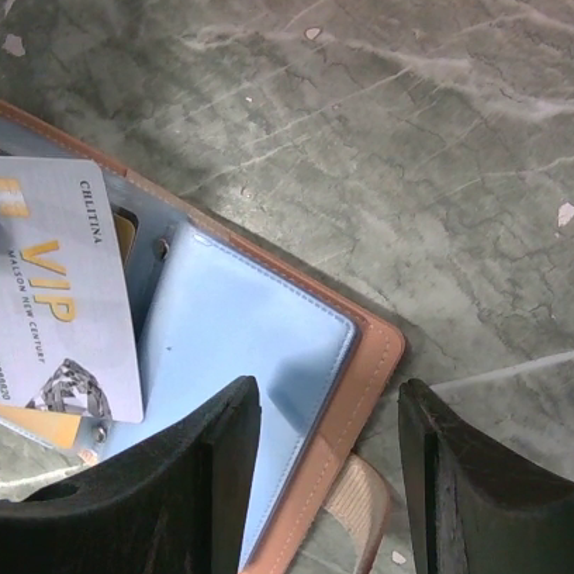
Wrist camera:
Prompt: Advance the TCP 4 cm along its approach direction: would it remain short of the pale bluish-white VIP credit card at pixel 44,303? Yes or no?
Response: no

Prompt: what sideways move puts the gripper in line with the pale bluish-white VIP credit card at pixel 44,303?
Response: 3.4 in to the left

